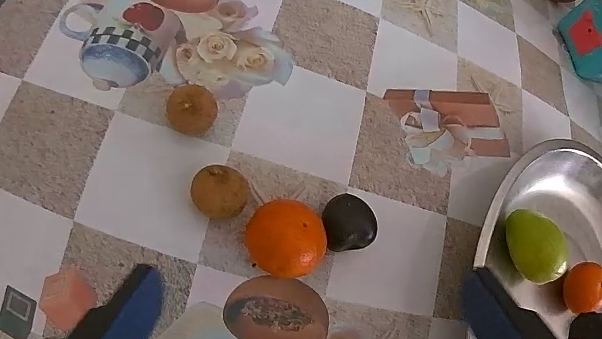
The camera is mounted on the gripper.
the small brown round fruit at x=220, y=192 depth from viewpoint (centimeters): 16.7
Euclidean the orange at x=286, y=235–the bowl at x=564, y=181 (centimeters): 22.8
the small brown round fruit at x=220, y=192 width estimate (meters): 0.027
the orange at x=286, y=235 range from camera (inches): 6.4
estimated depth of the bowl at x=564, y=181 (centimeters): 25.2
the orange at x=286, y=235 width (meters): 0.036
